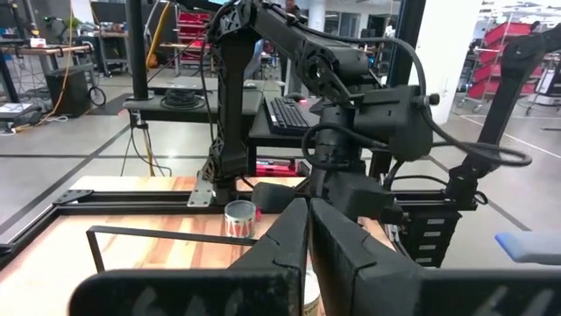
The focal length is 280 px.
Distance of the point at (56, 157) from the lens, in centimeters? 277.1 centimeters.
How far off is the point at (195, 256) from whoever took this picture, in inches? 21.2 inches.
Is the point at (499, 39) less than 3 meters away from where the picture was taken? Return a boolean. False
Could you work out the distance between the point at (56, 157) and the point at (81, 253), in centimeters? 291.7 centimeters.
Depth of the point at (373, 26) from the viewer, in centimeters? 457.6 centimeters.
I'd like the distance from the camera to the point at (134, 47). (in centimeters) 92.9 centimeters.
